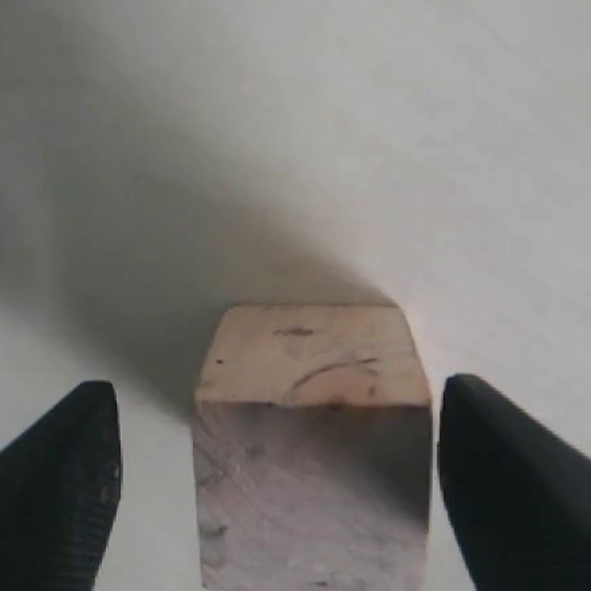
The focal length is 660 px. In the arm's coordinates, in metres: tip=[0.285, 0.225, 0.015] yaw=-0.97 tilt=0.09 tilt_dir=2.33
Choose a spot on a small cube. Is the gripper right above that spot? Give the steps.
Small cube: pixel (315, 444)
Going straight down, the gripper lands at: (279, 429)
Gap right in the picture ≈ 0.007 m
Gap up in the picture ≈ 0.006 m (measured parallel to the ground, though from here the point appears below the landing spot)
Picture right, in the arm's axes = (cos(yaw), sin(yaw)) = (cos(-0.97), sin(-0.97)) = (0.565, -0.825)
Picture up, in the arm's axes = (-sin(yaw), cos(yaw)) = (0.825, 0.565)
Move = gap right × picture right + gap up × picture up = 0.007 × (0.565, -0.825) + 0.006 × (0.825, 0.565) = (0.009, -0.002) m
Goal = tip + move = (0.285, 0.225) + (0.009, -0.002) = (0.294, 0.223) m
Distance to move = √(0.009² + (-0.002)²) = 0.009 m
Lined up (within 0.02 m)? 0.009 < 0.02, so yes
